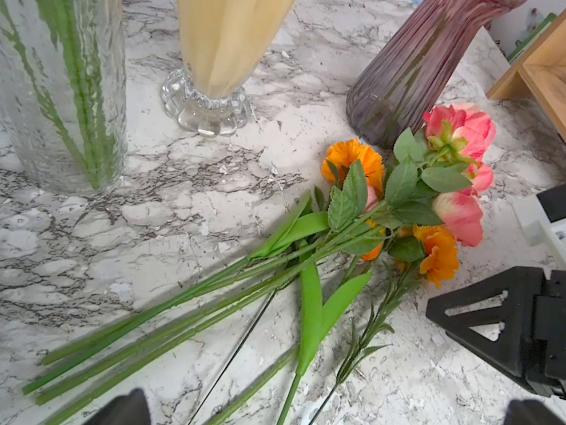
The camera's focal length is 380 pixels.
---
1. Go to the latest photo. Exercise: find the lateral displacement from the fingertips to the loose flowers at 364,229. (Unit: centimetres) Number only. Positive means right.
3.9
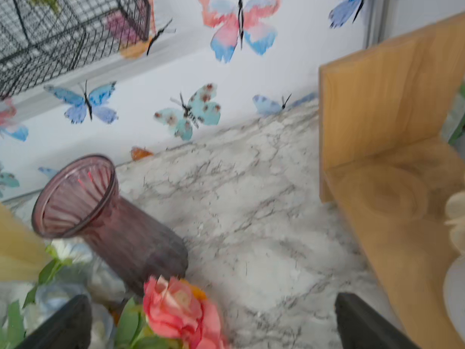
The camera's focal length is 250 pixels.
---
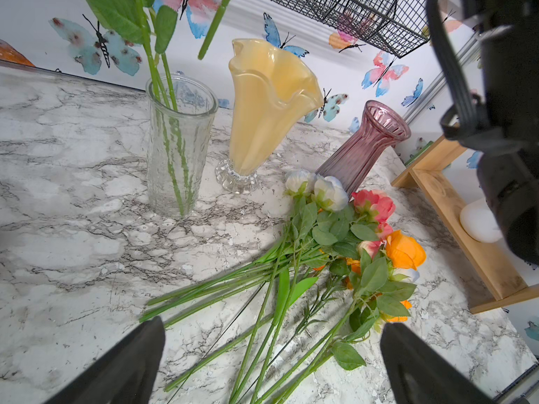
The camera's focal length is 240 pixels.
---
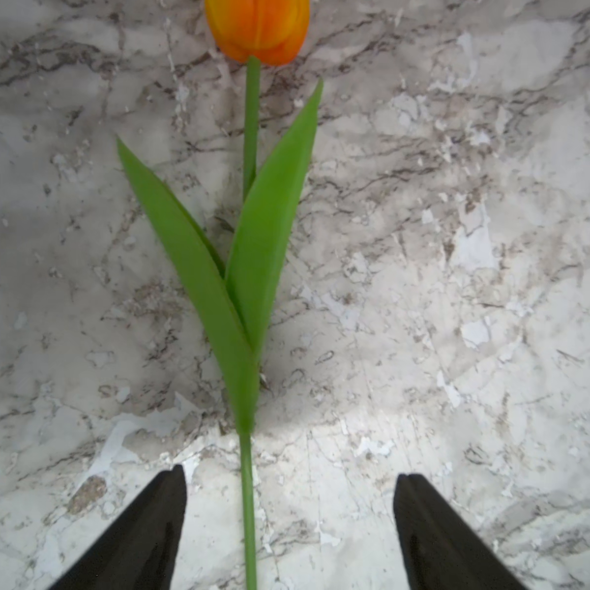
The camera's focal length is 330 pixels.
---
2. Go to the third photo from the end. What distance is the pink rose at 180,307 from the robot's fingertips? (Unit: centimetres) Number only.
21.4
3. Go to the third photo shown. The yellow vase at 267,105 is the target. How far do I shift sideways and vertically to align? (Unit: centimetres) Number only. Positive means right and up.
[-0.5, 5.2]
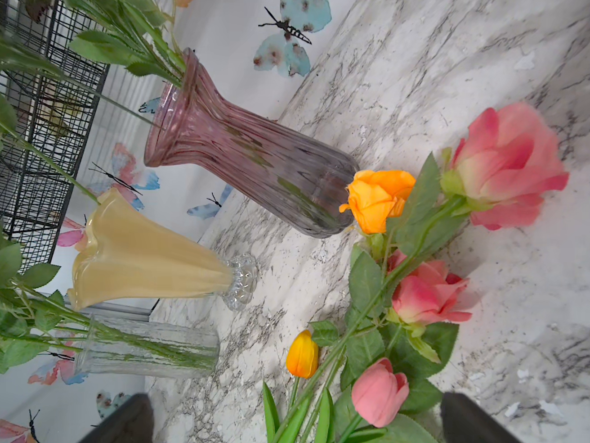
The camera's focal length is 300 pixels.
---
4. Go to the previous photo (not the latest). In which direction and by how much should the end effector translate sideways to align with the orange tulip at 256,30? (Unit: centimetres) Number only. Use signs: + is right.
-1.0
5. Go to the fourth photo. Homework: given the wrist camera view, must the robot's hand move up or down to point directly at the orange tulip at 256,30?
up
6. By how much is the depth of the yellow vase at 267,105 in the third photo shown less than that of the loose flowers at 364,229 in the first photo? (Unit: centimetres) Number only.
7.0
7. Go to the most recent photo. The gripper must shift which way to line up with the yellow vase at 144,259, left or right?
left
